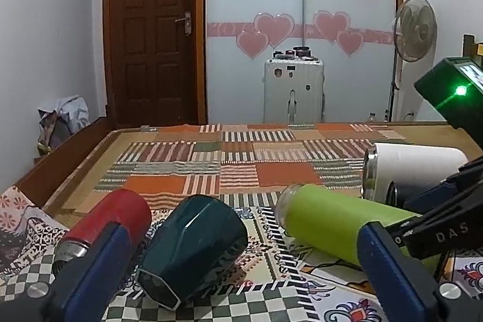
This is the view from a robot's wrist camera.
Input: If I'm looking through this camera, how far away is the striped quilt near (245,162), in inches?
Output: 40.5 inches
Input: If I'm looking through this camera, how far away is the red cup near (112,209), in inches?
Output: 11.0 inches
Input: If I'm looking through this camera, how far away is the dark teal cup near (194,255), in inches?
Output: 8.8 inches
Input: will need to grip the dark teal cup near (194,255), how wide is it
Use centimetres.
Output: 6.5 centimetres
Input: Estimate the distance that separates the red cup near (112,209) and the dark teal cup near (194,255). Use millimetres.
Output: 107 millimetres
